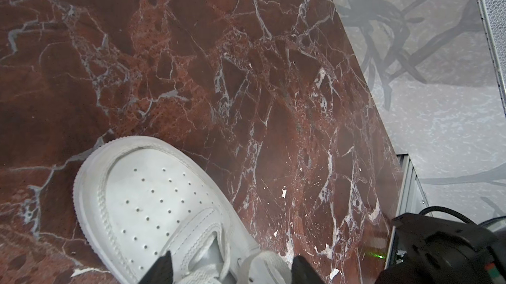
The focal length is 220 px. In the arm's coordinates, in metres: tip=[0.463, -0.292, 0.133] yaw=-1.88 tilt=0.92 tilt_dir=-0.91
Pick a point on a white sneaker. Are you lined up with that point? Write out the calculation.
White sneaker: pixel (151, 206)
Where the gripper would land if it went straight down: (178, 251)
Gap right in the picture ~ -0.014 m
Gap up in the picture ~ 0.024 m
Picture right, in the arm's axes = (cos(yaw), sin(yaw)) = (cos(-1.88), sin(-1.88)) = (-0.304, -0.953)
Picture up, in the arm's axes = (-sin(yaw), cos(yaw)) = (0.953, -0.304)
Move = gap right * picture right + gap up * picture up = -0.014 * (-0.304, -0.953) + 0.024 * (0.953, -0.304) = (0.027, 0.006) m
Goal = tip + move = (0.463, -0.292) + (0.027, 0.006) = (0.490, -0.286) m
Distance to move = sqrt(0.027**2 + 0.006**2) = 0.028 m
Lined up (within 0.02 m)? 0.028 >= 0.02, so no
